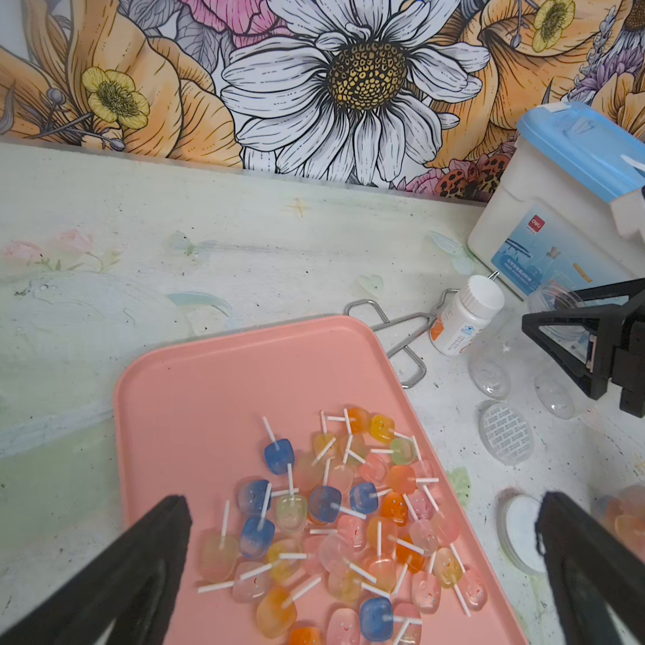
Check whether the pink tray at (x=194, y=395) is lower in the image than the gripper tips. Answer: No.
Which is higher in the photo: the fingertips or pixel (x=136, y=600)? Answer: The fingertips.
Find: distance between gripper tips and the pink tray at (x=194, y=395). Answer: 231 millimetres.
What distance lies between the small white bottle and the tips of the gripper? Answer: 287 millimetres.
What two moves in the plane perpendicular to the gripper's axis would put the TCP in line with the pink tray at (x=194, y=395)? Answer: Left 135 millimetres / down 93 millimetres.
